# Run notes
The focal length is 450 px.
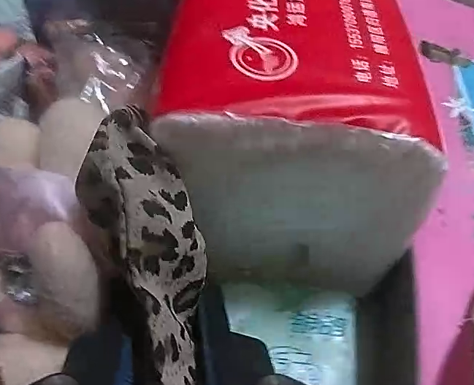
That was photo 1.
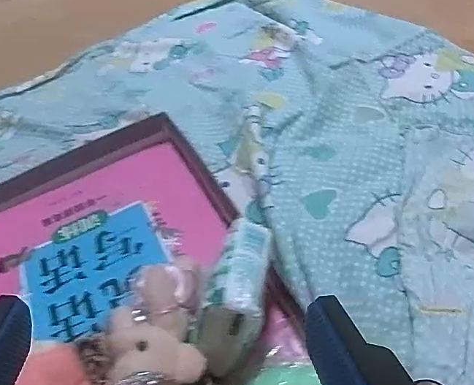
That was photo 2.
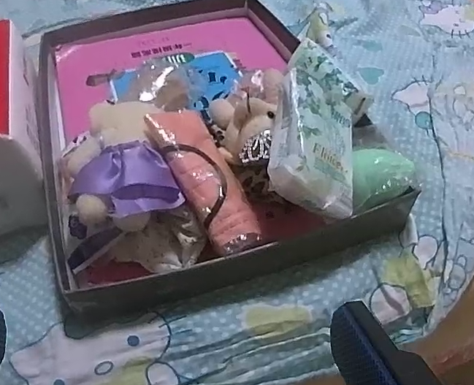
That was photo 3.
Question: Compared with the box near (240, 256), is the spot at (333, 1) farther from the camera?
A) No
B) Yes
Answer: B

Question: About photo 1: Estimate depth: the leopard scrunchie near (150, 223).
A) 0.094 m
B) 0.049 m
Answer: A

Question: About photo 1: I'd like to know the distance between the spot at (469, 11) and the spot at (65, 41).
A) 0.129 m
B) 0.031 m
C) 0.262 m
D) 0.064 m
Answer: C

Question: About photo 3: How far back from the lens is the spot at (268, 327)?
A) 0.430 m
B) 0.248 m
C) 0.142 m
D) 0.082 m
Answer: B

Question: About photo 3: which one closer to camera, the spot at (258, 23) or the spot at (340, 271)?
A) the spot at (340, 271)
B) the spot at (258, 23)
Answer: A

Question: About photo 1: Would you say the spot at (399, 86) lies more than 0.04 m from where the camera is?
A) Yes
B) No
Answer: A

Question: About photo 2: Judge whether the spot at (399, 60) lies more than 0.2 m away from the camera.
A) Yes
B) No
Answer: A

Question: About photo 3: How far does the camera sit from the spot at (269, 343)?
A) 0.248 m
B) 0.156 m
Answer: A

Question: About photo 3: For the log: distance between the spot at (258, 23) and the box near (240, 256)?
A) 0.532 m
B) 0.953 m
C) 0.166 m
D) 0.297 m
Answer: D

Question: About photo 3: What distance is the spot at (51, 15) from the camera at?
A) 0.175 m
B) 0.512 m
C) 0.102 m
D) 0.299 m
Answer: B

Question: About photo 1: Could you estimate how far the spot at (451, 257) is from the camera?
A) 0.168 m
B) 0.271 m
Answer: A

